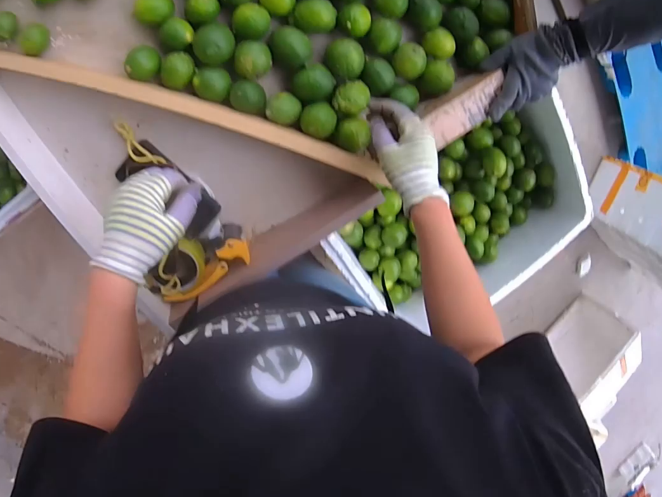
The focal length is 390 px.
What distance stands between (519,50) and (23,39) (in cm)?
71.8

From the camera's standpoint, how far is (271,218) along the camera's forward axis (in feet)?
2.010

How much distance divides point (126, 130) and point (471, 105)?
0.502 metres

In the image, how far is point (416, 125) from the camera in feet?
1.423

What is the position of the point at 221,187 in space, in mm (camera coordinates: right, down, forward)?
(-165, -93, 572)

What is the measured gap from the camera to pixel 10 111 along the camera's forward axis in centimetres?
40.9

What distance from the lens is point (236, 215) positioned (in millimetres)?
597

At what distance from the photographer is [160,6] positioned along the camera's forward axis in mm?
408

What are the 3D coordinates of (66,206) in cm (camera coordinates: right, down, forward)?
(-36.9, -6.0, 45.7)

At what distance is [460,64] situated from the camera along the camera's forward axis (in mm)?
557

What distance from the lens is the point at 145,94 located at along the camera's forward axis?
1.422ft

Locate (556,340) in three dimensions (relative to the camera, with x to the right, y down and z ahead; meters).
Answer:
(1.208, 0.473, 1.767)

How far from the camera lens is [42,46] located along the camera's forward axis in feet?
1.223

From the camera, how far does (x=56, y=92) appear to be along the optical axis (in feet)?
1.425

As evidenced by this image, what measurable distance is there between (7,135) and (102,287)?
0.297 metres

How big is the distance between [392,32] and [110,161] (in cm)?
45.2

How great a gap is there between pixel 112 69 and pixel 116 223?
24.4cm
